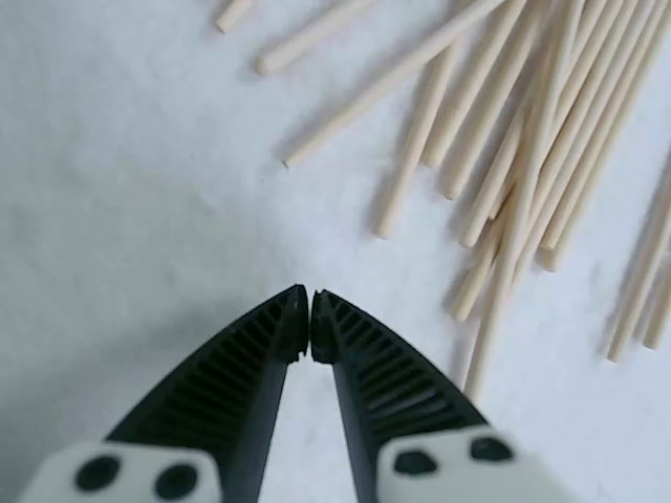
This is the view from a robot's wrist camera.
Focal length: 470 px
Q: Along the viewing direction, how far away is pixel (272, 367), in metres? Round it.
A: 0.10 metres
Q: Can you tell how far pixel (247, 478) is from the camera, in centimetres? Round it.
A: 9 centimetres
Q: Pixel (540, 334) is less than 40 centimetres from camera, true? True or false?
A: True
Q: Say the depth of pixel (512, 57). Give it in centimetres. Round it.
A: 17 centimetres
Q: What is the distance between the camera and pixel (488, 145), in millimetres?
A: 168 millimetres
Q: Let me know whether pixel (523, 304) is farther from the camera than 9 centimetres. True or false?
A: True
